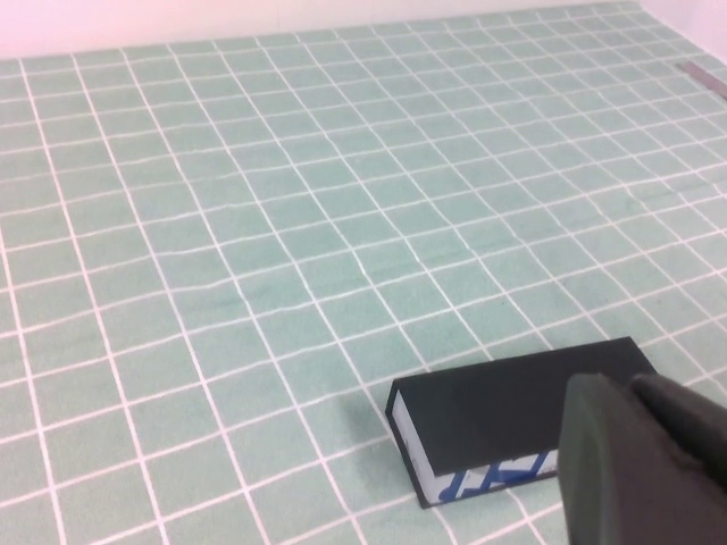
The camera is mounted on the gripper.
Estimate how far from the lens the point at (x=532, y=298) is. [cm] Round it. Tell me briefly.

The distance between the lens and the point at (x=532, y=298) is 51cm.

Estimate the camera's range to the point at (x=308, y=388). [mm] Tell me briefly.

The camera is separated from the point at (x=308, y=388) by 436mm.

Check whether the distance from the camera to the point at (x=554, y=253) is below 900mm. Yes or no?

Yes

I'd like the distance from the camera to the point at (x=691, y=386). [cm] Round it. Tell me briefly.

The z-distance from the camera to the point at (x=691, y=386) is 47cm.

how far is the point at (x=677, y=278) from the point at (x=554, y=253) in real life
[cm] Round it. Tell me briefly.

The 3D distance between the point at (x=554, y=253) and the point at (x=677, y=278) comes to 10cm.

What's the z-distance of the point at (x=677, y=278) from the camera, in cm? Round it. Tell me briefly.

Relative to the camera, the point at (x=677, y=278) sits at a depth of 54cm.

